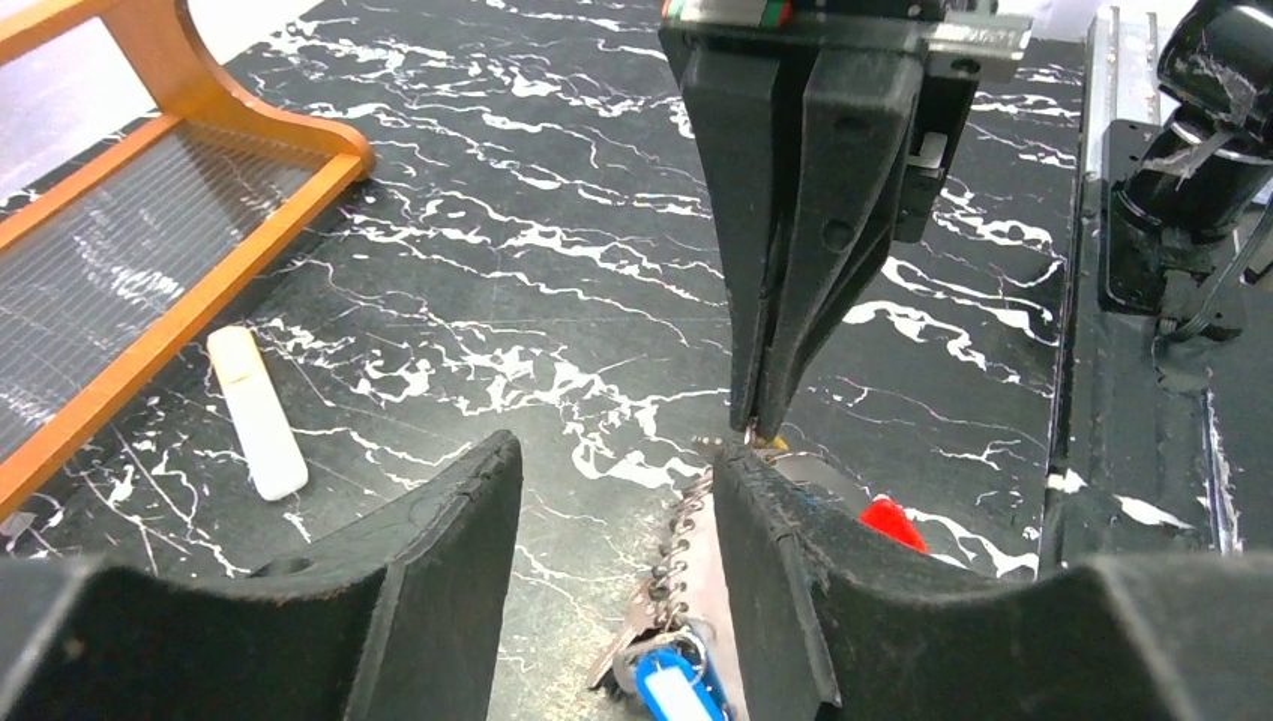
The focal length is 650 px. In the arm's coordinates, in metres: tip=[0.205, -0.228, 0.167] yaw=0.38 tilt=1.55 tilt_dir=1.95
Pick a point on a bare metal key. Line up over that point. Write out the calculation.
Bare metal key: pixel (616, 646)
Spot straight below the gripper: (626, 628)
Gap right in the image ≈ -0.004 m
Gap up in the image ≈ -0.005 m
Image right, in the arm's axes = (cos(yaw), sin(yaw)) = (cos(0.38), sin(0.38)) = (0.929, 0.371)
Image up, in the arm's axes = (-sin(yaw), cos(yaw)) = (-0.371, 0.929)
Move = gap right × image right + gap up × image up = -0.004 × (0.929, 0.371) + (-0.005) × (-0.371, 0.929) = (-0.002, -0.006) m
New position = tip + move = (0.205, -0.228) + (-0.002, -0.006) = (0.203, -0.234) m
Length of the move = √((-0.002)² + (-0.006)²) = 0.006 m
Lined up already (within 0.02 m)? 0.006 < 0.02, so yes
